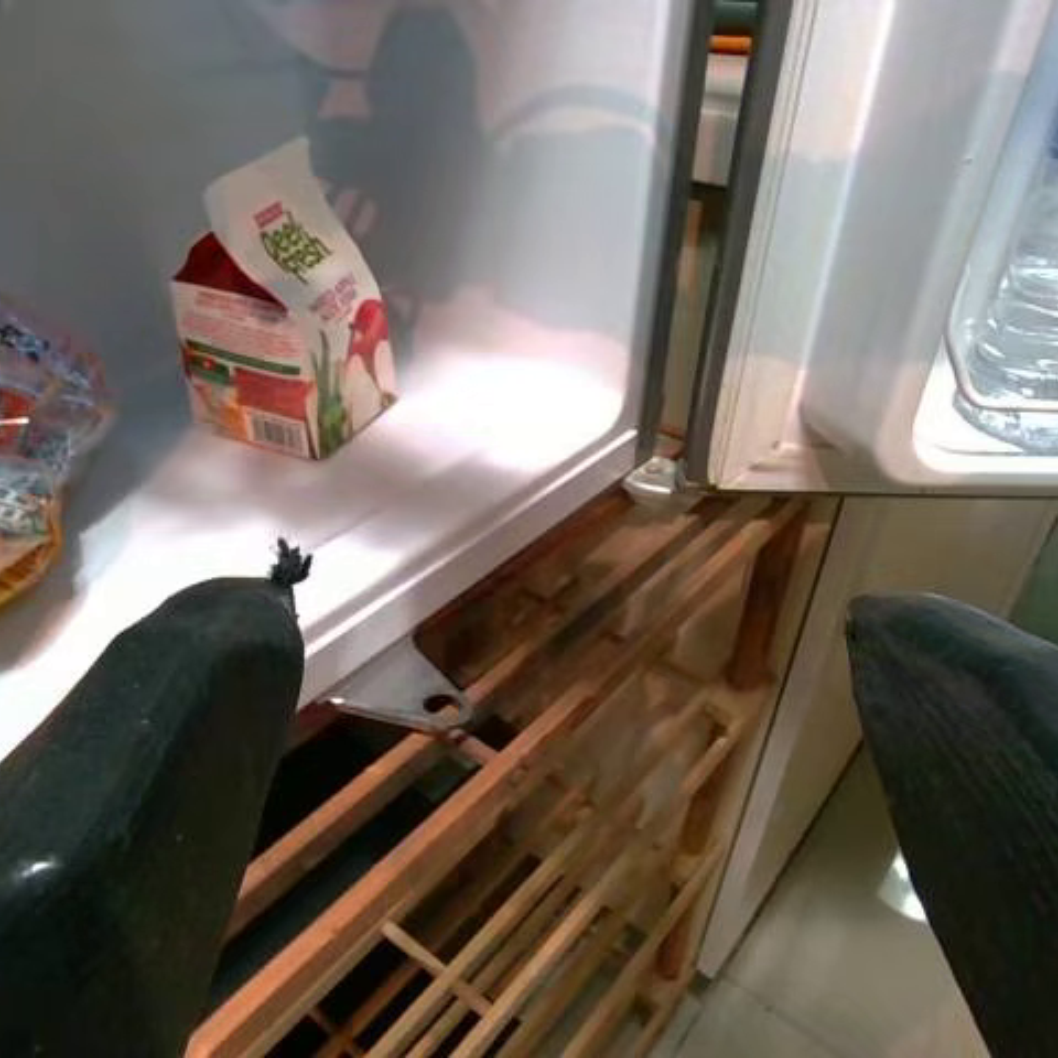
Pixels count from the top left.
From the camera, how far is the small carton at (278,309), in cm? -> 33.4 cm
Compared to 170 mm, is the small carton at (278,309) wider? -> no
